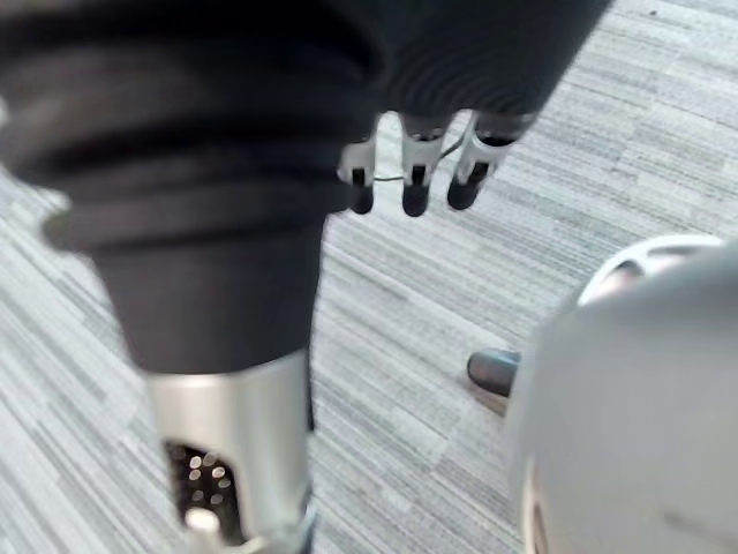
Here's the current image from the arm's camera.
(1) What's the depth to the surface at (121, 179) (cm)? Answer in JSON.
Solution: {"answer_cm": 6.5}
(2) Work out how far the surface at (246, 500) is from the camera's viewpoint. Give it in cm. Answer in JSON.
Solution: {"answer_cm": 8.5}
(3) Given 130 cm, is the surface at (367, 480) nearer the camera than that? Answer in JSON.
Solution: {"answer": true}
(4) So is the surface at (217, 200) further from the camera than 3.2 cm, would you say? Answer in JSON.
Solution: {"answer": true}
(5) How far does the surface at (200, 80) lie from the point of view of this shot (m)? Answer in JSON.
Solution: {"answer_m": 0.060}
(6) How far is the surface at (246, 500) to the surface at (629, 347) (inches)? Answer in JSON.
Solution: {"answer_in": 7.0}
